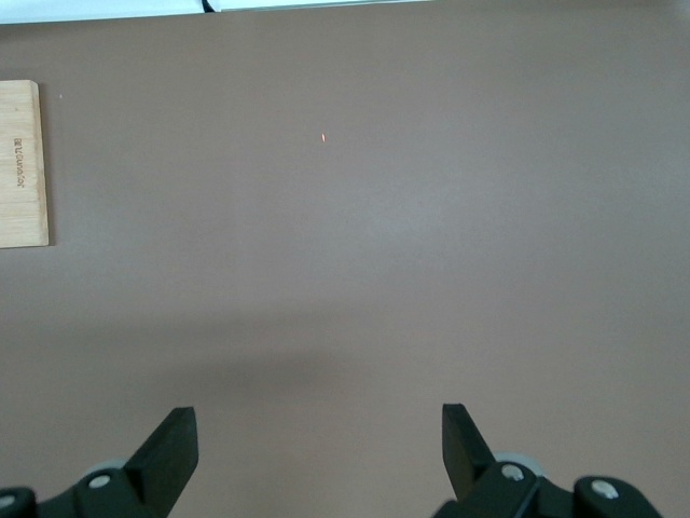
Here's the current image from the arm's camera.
* **the surface at x=4, y=216 camera range:** 60.6cm
* **bamboo cutting board pixel:** x=21, y=163
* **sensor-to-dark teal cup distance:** No dark teal cup in this image
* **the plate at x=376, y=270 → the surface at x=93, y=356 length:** Not visible
